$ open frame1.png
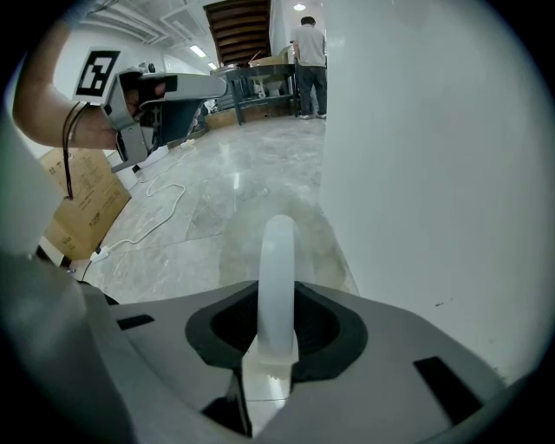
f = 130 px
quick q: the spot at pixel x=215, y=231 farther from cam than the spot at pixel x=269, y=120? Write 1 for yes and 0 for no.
0
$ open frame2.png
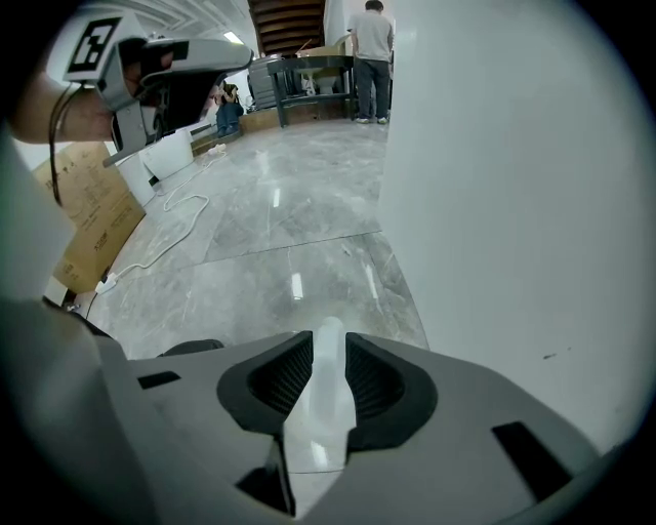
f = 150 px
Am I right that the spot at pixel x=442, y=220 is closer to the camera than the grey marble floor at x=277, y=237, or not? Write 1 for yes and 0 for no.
1
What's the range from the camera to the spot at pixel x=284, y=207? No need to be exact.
44 cm
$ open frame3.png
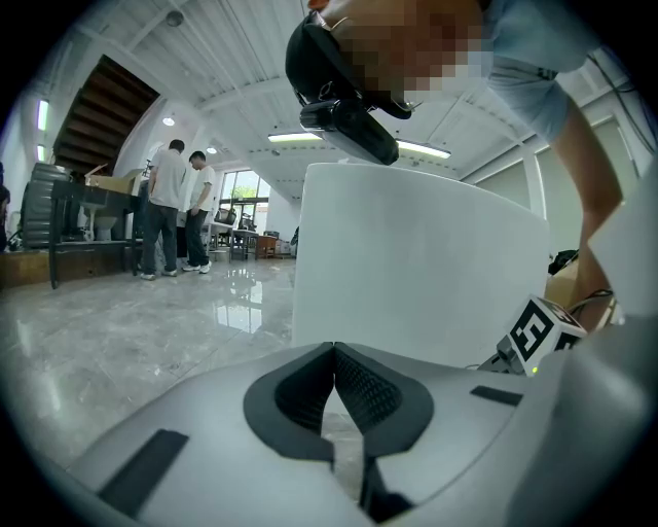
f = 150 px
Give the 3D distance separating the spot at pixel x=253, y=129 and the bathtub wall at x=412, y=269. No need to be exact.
404 cm
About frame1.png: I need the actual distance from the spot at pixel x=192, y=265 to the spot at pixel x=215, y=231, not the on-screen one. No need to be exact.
12 cm
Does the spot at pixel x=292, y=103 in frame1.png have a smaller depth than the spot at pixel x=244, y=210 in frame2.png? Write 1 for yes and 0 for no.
0
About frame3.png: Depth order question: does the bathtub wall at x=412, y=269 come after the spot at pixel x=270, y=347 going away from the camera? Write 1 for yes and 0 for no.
0
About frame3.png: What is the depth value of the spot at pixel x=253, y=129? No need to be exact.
244 cm
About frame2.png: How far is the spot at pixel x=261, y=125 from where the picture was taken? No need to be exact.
185 cm
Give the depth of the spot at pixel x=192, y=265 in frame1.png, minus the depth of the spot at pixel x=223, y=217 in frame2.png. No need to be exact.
-13 cm
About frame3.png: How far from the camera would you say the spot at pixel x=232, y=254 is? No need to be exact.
368 cm
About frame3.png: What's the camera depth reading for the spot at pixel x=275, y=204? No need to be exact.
510 cm
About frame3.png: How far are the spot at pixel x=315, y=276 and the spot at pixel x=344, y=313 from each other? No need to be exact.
9 cm
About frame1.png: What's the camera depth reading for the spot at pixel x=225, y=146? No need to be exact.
104 cm
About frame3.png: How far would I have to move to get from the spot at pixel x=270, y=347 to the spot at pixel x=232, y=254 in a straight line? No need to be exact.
394 cm
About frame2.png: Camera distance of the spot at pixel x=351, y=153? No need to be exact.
71 cm
